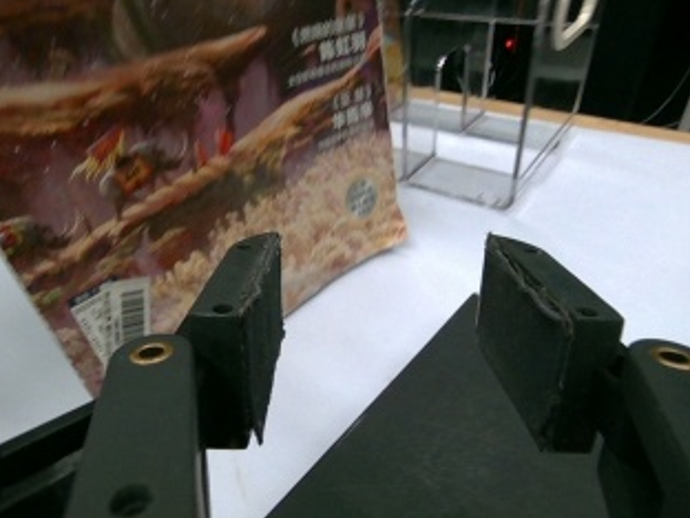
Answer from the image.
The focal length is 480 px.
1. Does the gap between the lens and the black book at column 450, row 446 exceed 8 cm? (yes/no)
yes
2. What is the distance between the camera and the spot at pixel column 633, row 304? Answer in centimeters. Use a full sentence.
Seen from the camera, the spot at pixel column 633, row 304 lies at a depth of 24.5 cm.
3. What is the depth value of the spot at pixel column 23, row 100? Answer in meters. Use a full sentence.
The range from the camera to the spot at pixel column 23, row 100 is 0.145 m.
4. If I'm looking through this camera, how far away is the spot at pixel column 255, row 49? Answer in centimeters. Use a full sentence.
The distance from the camera to the spot at pixel column 255, row 49 is 19.8 cm.
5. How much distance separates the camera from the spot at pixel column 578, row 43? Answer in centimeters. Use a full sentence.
In camera coordinates, the spot at pixel column 578, row 43 has a depth of 32.0 cm.
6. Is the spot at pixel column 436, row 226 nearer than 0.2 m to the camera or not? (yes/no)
no
